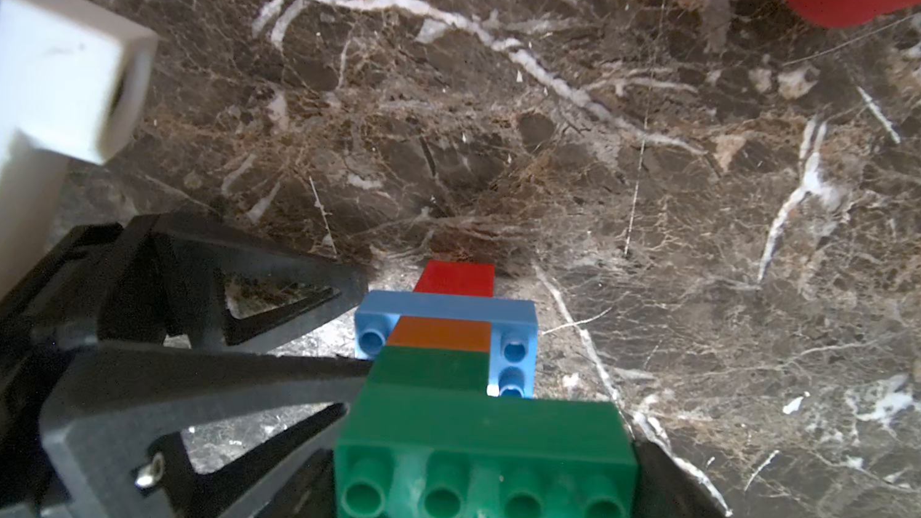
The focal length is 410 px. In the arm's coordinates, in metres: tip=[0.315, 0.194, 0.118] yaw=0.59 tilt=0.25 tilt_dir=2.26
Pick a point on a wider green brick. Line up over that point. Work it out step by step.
Wider green brick: at (485, 497)
Going straight down, the gripper lands at: (489, 467)
Error right in the image ≈ 0.000 m
Error up in the image ≈ 0.001 m
Image right, in the arm's axes = (cos(yaw), sin(yaw)) = (cos(0.59), sin(0.59)) = (0.831, 0.556)
Image up, in the arm's axes = (-sin(yaw), cos(yaw)) = (-0.556, 0.831)
Move = error right × image right + error up × image up = 0.000 × (0.831, 0.556) + 0.001 × (-0.556, 0.831) = (-0.001, 0.001) m
New position = tip + move = (0.315, 0.194) + (-0.001, 0.001) = (0.314, 0.195) m
Distance to move = √((-0.001)² + 0.001²) = 0.001 m
Lined up to begin with (within 0.02 m)? 0.001 < 0.02, so yes
